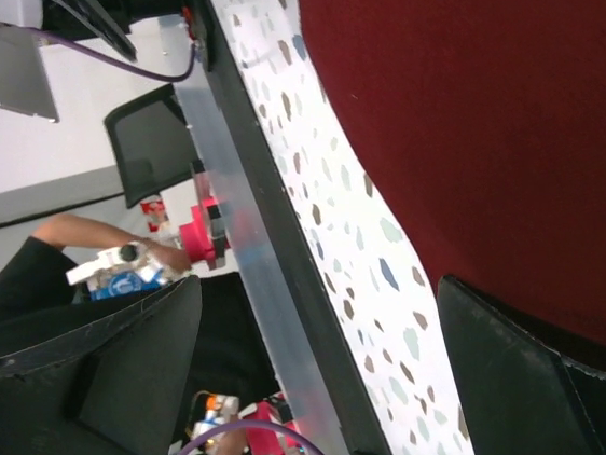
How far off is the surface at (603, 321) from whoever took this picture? 0.099 metres
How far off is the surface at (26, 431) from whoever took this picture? 0.063 metres
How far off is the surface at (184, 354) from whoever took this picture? 0.132 metres
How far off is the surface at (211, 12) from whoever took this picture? 0.422 metres
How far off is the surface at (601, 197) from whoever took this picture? 0.091 metres
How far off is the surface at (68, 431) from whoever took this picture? 0.073 metres
